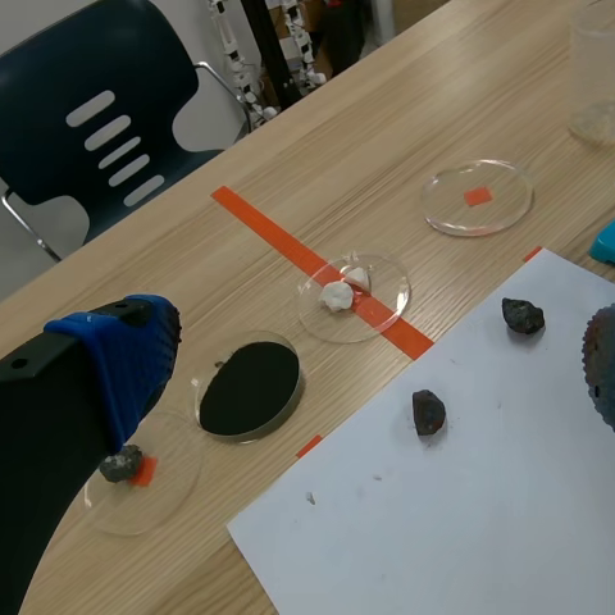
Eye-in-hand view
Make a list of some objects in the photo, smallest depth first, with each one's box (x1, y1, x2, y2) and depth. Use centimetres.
1. dark rock: [413, 390, 446, 436], 30.0 cm
2. dark rock: [502, 299, 545, 334], 32.5 cm
3. dark rock: [99, 445, 144, 483], 33.6 cm
4. clear petri dish: [82, 407, 202, 536], 33.7 cm
5. clear petri dish: [191, 331, 304, 443], 36.8 cm
6. clear petri dish: [297, 251, 411, 343], 38.3 cm
7. white rock: [319, 281, 354, 313], 38.6 cm
8. white rock: [345, 268, 370, 292], 39.4 cm
9. clear petri dish: [422, 160, 534, 237], 43.1 cm

